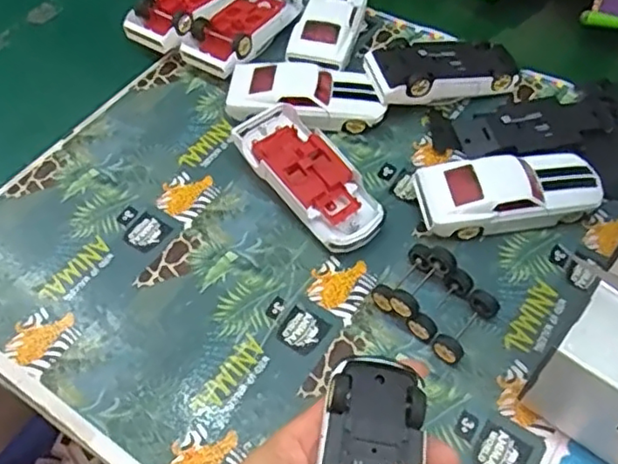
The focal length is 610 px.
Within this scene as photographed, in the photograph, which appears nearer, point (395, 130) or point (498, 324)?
point (498, 324)

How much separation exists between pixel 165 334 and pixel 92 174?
0.161 metres

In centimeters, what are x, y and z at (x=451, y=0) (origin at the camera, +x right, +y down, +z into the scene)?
(14.4, -23.5, 62.1)

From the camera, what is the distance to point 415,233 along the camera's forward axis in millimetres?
447

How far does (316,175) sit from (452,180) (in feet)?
0.320

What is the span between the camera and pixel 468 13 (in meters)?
0.623

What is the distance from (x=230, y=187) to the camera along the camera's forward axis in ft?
1.565

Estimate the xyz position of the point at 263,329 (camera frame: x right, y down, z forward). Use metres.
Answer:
(-0.030, 0.065, 0.407)

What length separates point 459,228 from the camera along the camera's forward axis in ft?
1.411

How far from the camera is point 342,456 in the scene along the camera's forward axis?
0.303 m

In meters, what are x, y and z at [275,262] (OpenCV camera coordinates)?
(-0.024, 0.021, 0.437)

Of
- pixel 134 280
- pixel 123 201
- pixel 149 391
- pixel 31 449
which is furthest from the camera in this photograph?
pixel 31 449

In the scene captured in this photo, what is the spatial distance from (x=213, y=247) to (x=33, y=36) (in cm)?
32.5

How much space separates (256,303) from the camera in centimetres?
41.8

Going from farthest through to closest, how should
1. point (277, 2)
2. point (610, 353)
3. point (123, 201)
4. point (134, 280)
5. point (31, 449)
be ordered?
1. point (31, 449)
2. point (277, 2)
3. point (123, 201)
4. point (134, 280)
5. point (610, 353)

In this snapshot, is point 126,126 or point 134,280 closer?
point 134,280

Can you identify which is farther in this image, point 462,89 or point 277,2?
point 277,2

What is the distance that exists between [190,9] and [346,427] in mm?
416

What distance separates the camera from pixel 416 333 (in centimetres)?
39.7

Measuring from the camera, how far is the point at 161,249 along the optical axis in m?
0.446

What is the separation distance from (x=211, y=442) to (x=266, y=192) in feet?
0.626

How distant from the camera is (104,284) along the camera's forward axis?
431 mm
